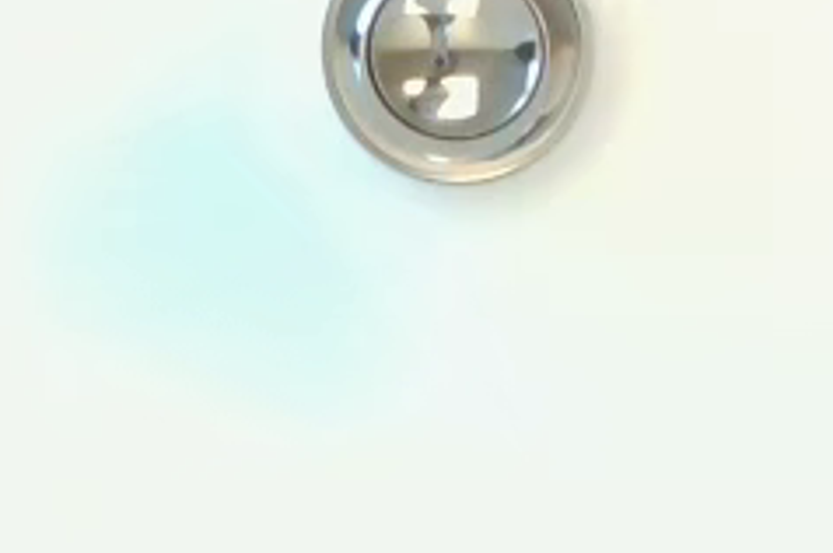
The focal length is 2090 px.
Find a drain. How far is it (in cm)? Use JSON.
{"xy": [460, 47], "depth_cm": 45.6}
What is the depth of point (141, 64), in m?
0.467
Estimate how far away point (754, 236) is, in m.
0.455
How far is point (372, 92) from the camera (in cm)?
45.8
